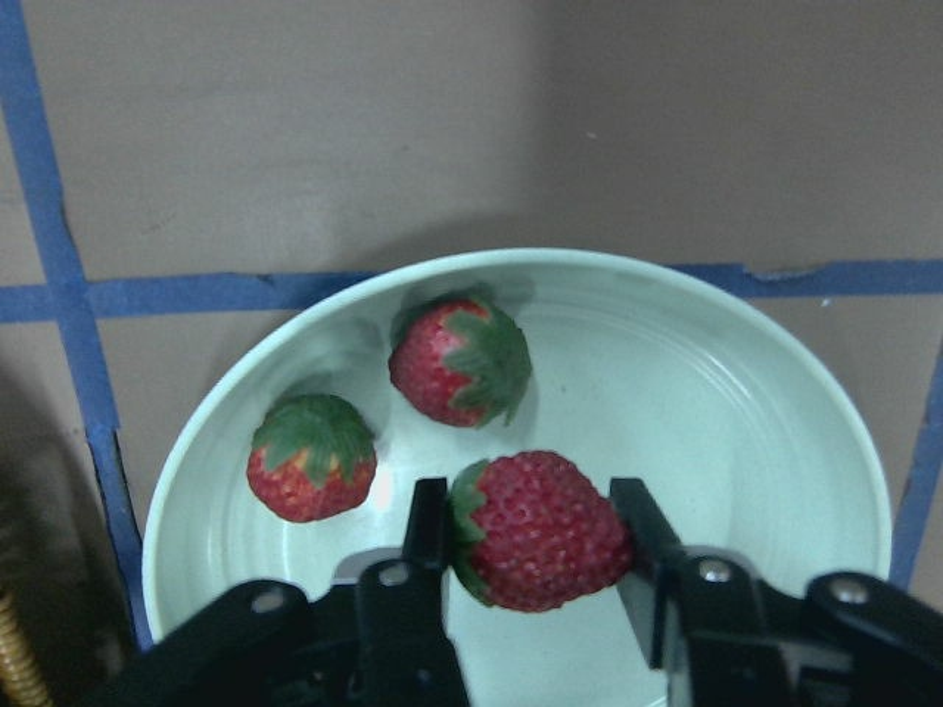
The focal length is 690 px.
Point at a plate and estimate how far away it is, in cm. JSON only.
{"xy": [666, 383], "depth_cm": 18.0}
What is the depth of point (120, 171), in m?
0.17
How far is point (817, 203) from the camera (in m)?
0.17
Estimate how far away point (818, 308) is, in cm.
18.5
